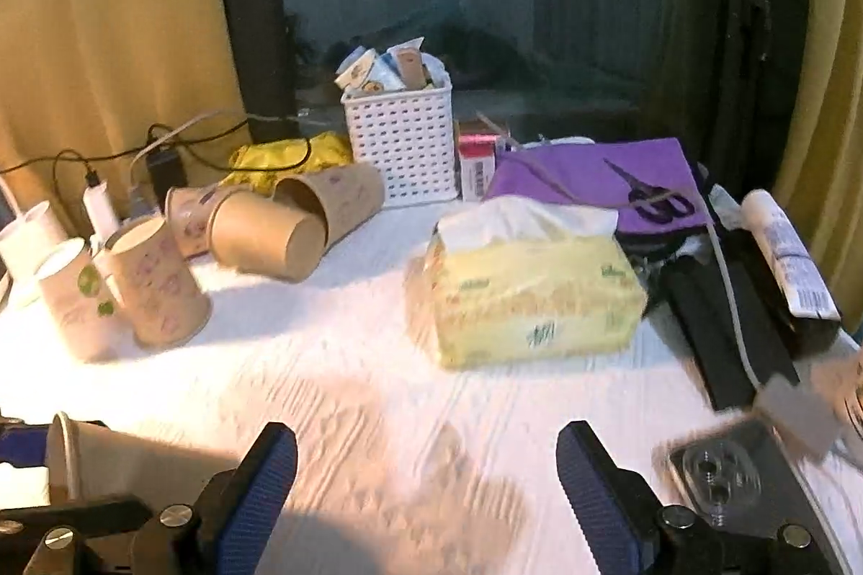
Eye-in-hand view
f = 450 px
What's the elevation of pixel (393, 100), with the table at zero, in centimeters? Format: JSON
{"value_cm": 10.7}
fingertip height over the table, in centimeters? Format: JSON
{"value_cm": 8.3}
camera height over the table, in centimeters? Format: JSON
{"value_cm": 19.3}
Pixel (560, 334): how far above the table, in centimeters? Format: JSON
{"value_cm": 2.6}
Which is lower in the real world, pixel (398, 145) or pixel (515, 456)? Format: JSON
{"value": "pixel (515, 456)"}
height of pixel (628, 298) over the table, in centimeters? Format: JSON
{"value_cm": 4.5}
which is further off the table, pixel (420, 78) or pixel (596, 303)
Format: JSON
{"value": "pixel (420, 78)"}
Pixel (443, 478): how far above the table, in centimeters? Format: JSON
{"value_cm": 0.0}
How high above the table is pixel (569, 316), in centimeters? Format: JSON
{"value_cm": 3.7}
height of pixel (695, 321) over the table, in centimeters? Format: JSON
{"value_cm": 2.4}
